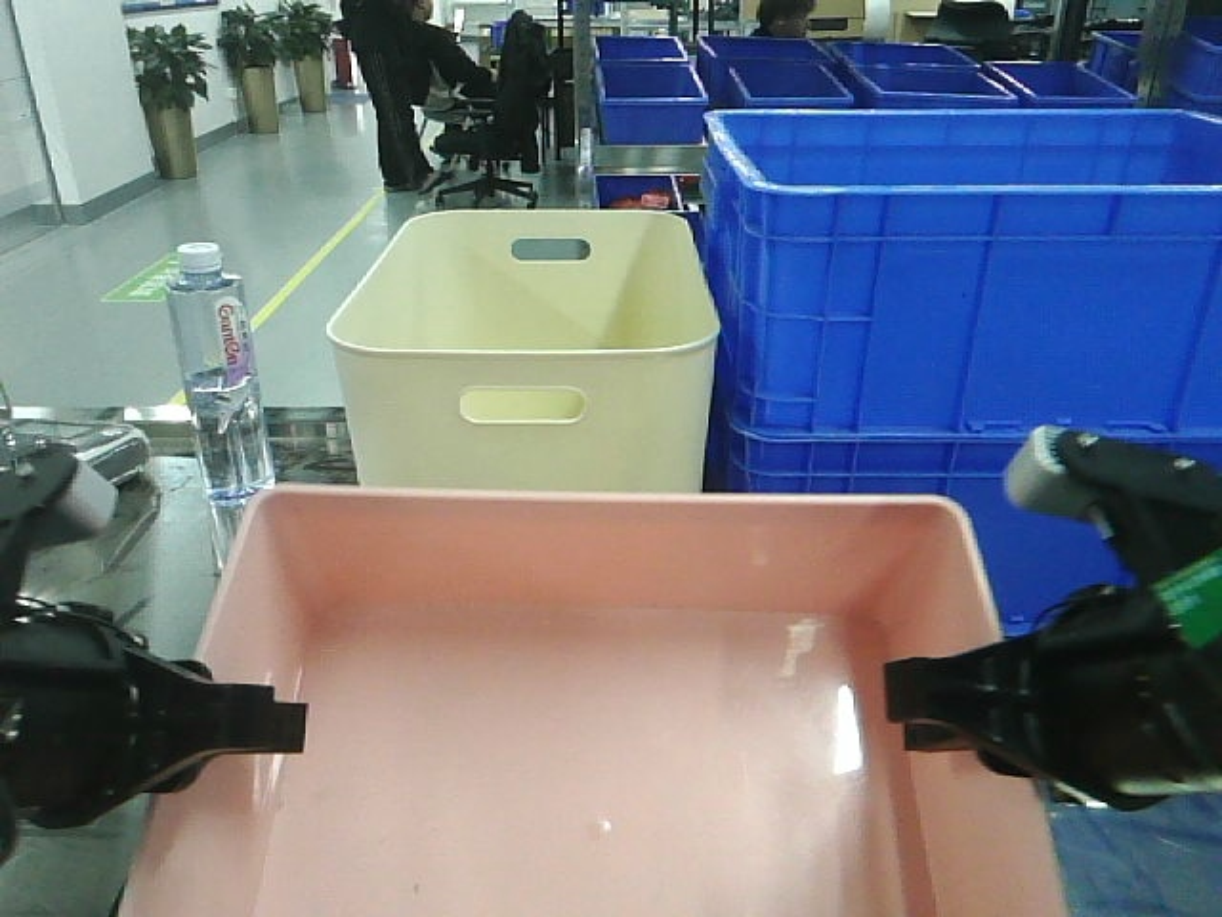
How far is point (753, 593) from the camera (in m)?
0.482
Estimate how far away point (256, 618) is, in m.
0.412
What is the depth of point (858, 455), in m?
0.622
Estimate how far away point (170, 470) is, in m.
0.928
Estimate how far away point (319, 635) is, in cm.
48.5
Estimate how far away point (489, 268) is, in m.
0.901
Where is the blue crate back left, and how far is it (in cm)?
(648, 106), 304.0 cm
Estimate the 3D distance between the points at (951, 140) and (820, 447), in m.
0.382
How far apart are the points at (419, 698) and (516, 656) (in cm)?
5.2
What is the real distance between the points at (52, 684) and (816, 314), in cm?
44.2
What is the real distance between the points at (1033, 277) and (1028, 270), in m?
0.006
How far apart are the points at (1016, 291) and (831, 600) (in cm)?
24.2
